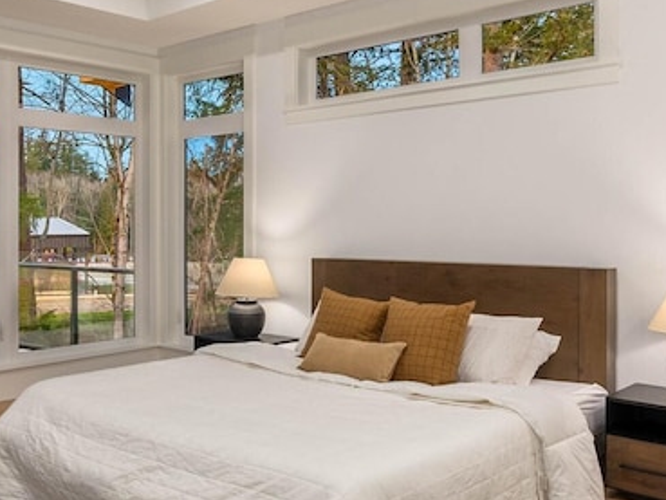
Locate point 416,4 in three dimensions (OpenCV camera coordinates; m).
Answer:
(0.46, -1.38, 4.36)

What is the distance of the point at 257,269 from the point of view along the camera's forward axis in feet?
16.0

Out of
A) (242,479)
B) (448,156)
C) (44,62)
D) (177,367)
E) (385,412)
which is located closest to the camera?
(242,479)

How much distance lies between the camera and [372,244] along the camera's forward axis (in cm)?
458

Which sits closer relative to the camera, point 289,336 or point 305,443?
point 305,443

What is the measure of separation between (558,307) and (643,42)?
1.29m

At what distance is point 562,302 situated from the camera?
368 centimetres

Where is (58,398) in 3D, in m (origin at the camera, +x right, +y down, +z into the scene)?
(-1.12, 0.60, 2.92)

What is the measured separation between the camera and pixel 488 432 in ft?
8.61

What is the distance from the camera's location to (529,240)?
3.96 meters

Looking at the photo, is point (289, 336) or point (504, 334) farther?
point (289, 336)

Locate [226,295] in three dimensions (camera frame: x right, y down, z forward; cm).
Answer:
(-70, 30, 483)

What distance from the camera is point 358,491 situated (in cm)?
203

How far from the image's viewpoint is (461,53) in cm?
429

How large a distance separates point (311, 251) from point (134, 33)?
6.71 ft

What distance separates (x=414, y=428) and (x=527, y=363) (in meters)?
1.16

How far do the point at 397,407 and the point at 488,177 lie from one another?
167cm

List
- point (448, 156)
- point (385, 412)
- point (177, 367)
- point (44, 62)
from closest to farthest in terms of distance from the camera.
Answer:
point (385, 412) < point (177, 367) < point (448, 156) < point (44, 62)

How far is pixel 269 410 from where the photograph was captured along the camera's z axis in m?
2.79

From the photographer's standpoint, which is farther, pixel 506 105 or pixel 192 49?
pixel 192 49

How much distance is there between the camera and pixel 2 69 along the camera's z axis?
4890 mm

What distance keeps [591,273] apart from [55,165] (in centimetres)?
365

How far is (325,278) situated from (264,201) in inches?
34.1
